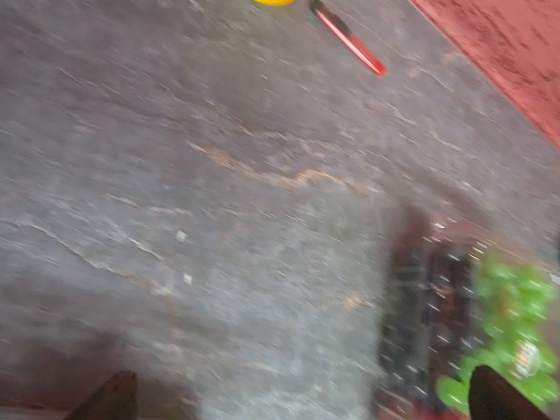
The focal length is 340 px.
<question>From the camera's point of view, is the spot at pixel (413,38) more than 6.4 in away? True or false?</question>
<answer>true</answer>
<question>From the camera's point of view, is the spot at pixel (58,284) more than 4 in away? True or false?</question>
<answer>true</answer>
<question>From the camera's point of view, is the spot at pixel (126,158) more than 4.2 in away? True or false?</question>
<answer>true</answer>
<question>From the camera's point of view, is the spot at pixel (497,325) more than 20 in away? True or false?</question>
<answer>false</answer>
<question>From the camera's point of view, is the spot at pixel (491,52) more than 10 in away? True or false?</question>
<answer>true</answer>
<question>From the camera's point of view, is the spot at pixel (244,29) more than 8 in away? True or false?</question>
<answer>true</answer>
